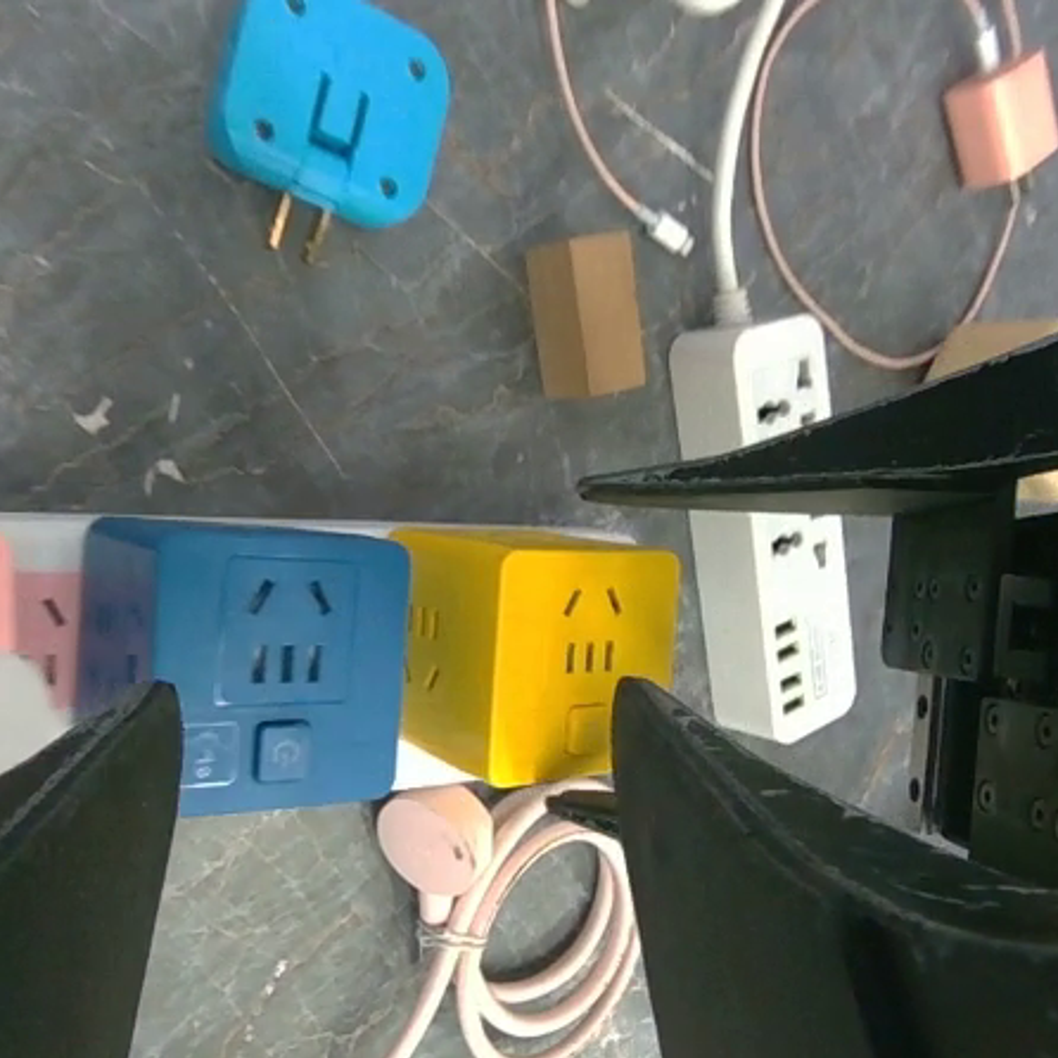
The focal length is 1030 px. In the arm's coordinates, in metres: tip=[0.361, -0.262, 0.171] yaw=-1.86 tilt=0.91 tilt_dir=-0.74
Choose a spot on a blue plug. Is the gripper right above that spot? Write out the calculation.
Blue plug: at (250, 653)
Going straight down, the gripper lands at: (226, 637)
Offset right in the picture ~ 0.004 m
Offset up in the picture ~ -0.004 m
Picture right, in the arm's axes = (cos(yaw), sin(yaw)) = (cos(-1.86), sin(-1.86)) = (-0.285, -0.958)
Picture up, in the arm's axes = (-sin(yaw), cos(yaw)) = (0.958, -0.285)
Move = offset right * picture right + offset up * picture up = 0.004 * (-0.285, -0.958) + (-0.004) * (0.958, -0.285) = (-0.005, -0.003) m
Target = tip + move = (0.361, -0.262) + (-0.005, -0.003) = (0.356, -0.265) m
Length of the move = sqrt((-0.005)**2 + (-0.003)**2) = 0.006 m
Lined up (within 0.02 m)? 0.006 < 0.02, so yes
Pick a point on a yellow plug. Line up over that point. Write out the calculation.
Yellow plug: at (546, 653)
Going straight down, the gripper lands at: (226, 637)
Offset right in the picture ~ 0.083 m
Offset up in the picture ~ -0.011 m
Picture right, in the arm's axes = (cos(yaw), sin(yaw)) = (cos(-1.86), sin(-1.86)) = (-0.285, -0.958)
Picture up, in the arm's axes = (-sin(yaw), cos(yaw)) = (0.958, -0.285)
Move = offset right * picture right + offset up * picture up = 0.083 * (-0.285, -0.958) + (-0.011) * (0.958, -0.285) = (-0.034, -0.076) m
Target = tip + move = (0.361, -0.262) + (-0.034, -0.076) = (0.327, -0.338) m
Length of the move = sqrt((-0.034)**2 + (-0.076)**2) = 0.083 m
Already lined up (within 0.02 m)? 0.083 >= 0.02, so no
